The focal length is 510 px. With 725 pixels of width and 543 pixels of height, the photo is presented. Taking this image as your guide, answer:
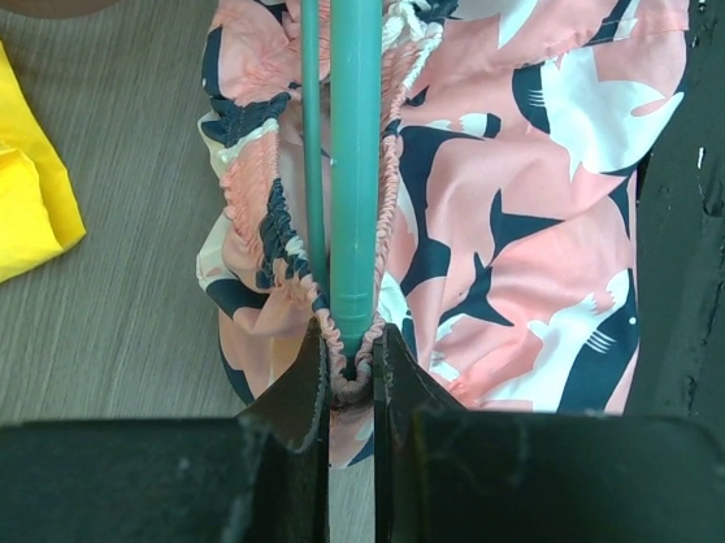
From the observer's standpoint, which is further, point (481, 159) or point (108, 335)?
point (108, 335)

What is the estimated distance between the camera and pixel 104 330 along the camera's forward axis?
276 mm

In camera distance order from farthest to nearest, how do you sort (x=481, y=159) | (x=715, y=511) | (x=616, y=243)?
(x=616, y=243), (x=481, y=159), (x=715, y=511)

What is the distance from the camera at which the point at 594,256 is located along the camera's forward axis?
0.25 metres

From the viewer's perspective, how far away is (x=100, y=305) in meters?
0.28

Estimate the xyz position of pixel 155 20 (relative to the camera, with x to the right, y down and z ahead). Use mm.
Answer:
(-115, -139, 281)

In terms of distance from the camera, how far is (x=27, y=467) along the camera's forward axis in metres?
0.03

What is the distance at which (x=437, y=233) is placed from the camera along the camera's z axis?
223 millimetres

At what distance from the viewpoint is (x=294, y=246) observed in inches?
5.55

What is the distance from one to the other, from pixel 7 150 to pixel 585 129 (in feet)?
0.92

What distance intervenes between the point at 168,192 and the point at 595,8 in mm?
236

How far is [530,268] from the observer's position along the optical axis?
250mm

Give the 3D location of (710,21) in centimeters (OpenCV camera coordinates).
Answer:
(20.8, -15.0, 29.8)

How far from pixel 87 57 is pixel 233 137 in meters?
0.17

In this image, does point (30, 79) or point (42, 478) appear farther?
point (30, 79)

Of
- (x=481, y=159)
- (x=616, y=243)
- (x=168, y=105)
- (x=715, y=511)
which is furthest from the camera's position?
(x=168, y=105)

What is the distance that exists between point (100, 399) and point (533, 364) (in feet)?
0.75

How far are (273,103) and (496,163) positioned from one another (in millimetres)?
112

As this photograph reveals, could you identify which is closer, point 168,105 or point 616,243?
point 616,243

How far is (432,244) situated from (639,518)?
0.19 meters

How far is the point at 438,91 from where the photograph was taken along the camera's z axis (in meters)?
0.24

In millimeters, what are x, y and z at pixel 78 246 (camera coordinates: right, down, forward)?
(-153, -14, 276)

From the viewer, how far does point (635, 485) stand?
32mm
